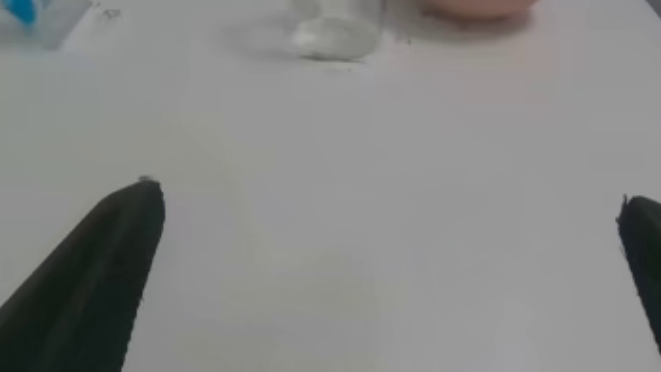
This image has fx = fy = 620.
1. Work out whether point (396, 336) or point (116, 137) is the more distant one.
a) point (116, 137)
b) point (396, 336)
a
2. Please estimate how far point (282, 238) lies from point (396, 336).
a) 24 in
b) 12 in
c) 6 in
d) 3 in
d
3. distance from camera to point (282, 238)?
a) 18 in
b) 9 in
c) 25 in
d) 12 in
d
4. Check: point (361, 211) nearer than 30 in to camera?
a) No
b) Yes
b
